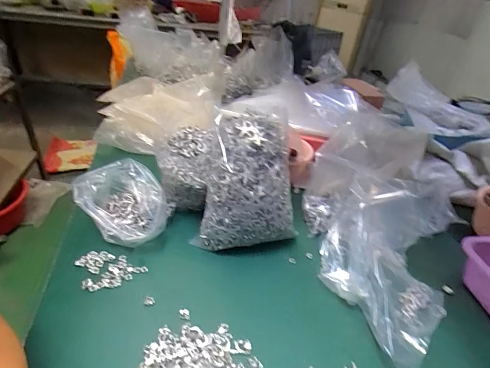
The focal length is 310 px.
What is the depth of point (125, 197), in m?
0.480
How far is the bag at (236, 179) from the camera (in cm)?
52.5
